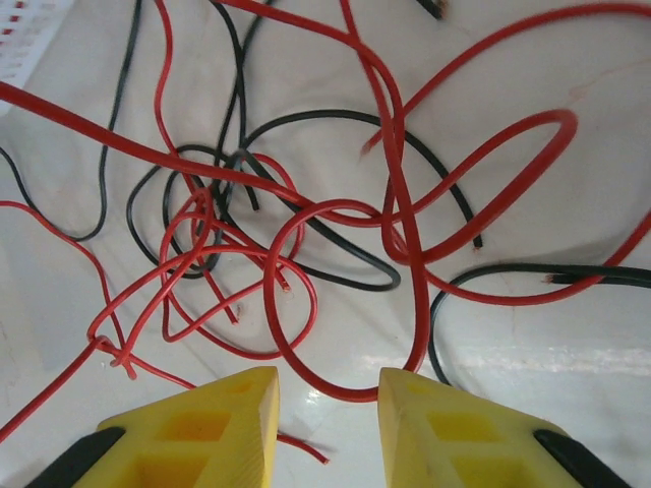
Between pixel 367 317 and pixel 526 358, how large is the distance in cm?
6.6

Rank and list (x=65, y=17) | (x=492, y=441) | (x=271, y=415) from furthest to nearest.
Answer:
(x=65, y=17) → (x=271, y=415) → (x=492, y=441)

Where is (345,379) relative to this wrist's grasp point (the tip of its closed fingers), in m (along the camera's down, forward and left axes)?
(0.033, 0.102, -0.009)

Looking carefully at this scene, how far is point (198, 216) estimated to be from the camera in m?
0.204

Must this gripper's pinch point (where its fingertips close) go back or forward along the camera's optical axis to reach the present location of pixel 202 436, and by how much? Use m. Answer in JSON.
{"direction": "back", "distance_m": 0.021}

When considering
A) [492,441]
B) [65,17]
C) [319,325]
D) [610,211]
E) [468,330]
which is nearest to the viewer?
[492,441]

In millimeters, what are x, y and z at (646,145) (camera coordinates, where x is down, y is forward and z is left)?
(-30, 121, -98)

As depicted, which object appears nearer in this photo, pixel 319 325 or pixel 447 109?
pixel 447 109

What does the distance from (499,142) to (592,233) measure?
0.141 feet

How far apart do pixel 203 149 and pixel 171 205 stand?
44mm

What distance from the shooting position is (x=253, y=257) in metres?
0.203

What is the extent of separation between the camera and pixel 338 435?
0.206 m

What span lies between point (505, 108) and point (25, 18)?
247mm

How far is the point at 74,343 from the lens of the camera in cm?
32.4

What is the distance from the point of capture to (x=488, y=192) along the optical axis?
0.146 metres

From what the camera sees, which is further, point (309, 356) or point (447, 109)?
point (309, 356)

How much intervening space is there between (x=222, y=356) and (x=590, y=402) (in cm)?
18.3

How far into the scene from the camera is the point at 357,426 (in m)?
0.199

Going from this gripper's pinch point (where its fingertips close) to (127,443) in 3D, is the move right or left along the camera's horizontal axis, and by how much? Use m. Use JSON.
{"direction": "left", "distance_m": 0.031}

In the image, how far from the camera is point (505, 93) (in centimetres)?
13.6

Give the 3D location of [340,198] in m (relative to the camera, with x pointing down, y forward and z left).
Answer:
(-0.020, 0.176, -0.007)

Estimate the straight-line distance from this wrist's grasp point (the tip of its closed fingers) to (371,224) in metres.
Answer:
0.081

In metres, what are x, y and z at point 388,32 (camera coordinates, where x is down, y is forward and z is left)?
(-0.081, 0.151, -0.024)

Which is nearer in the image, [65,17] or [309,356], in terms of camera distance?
[309,356]

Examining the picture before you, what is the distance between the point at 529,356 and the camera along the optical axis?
151 millimetres

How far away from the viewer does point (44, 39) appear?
0.782ft

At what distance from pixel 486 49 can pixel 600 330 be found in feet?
0.345
